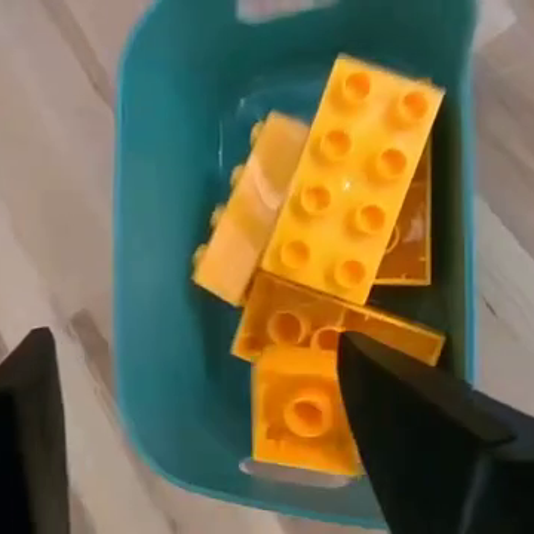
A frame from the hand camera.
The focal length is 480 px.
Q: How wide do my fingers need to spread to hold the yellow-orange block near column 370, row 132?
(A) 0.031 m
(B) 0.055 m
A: (A)
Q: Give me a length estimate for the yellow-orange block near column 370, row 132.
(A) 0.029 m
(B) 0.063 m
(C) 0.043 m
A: (B)
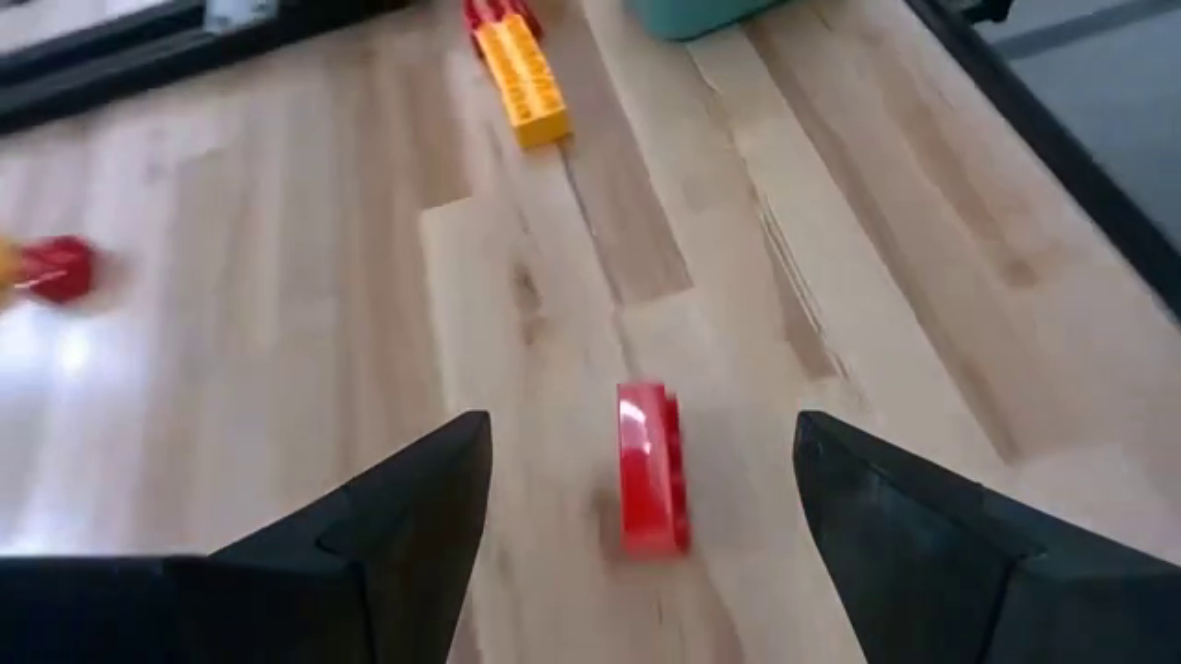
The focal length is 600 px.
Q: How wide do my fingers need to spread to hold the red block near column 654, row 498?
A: 0.024 m
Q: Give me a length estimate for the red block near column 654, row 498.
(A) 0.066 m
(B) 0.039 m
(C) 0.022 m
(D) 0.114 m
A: (A)
